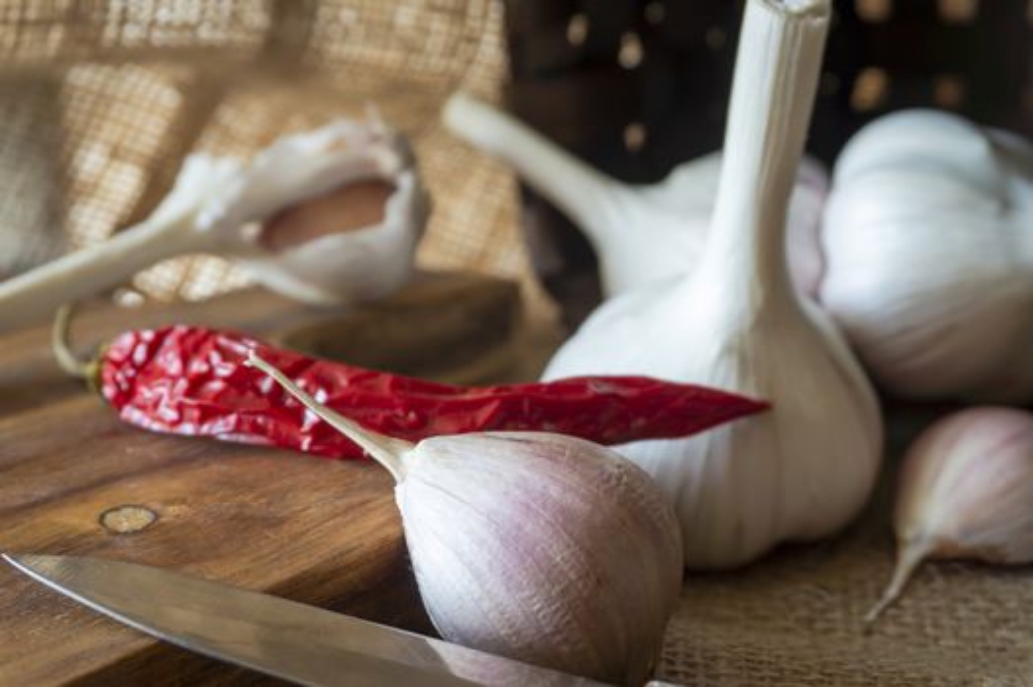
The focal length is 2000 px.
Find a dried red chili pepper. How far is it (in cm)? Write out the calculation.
Location: (374, 397)
Edge pixels: (97, 379), (762, 409)
Apparent span = √((762 - 97)² + (409 - 379)²) = 666 px
True span ≈ 9.8 cm
Distance = focal length × true span / apparent span = 2000 × 9.8 / 666 = 29.4 cm
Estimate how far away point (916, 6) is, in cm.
39.5
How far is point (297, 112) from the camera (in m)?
0.432
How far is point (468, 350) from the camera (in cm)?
38.4
